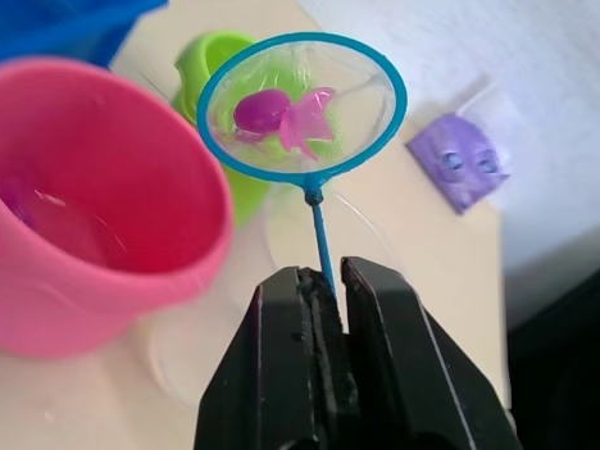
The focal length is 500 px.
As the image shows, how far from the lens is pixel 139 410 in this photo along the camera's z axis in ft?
0.813

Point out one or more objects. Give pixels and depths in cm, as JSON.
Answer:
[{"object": "pink fish", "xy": [282, 117], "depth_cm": 19.5}]

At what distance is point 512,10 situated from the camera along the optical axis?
0.680 m

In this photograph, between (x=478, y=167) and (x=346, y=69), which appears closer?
(x=346, y=69)

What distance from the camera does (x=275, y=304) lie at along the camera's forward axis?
7.4 centimetres

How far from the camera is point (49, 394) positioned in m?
0.227

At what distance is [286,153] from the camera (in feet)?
0.637

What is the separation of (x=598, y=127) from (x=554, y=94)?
8.1 centimetres

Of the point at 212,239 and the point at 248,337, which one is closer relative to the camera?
the point at 248,337

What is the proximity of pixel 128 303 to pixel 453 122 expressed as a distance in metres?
0.644

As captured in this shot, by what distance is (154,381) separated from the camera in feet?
0.855

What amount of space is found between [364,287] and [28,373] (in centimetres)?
20.9

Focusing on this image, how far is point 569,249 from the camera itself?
81.4 cm

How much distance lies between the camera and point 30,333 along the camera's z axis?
21.0 cm

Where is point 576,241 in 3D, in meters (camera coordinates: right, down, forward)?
(0.441, 0.027, 0.805)

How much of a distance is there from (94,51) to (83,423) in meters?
0.198

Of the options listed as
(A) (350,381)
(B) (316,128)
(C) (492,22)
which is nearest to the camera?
(A) (350,381)

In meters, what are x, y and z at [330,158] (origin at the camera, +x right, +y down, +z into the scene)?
(0.012, -0.026, 0.197)
